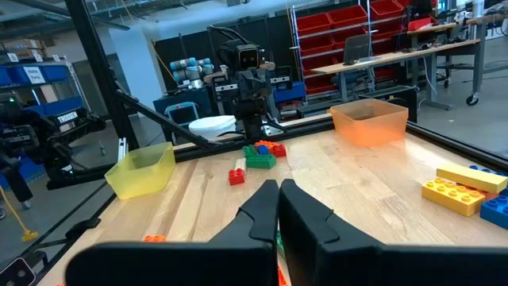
Operator: In this view, are the fingertips located to the left of the red block at (236, 178)? (yes/no)
Robot: no
Operator: Horizontal direction for moving the brick at (463, 199) to the red block at (236, 178)? (left/right)
Robot: left
Operator: Would the fingertips go beyond being level with the brick at (463, 199) if the gripper moved 40 centimeters the way it points? (yes/no)
Robot: yes
Operator: Relative to the camera, is the brick at (463, 199) closer or farther than the red block at (236, 178)?
Robot: closer
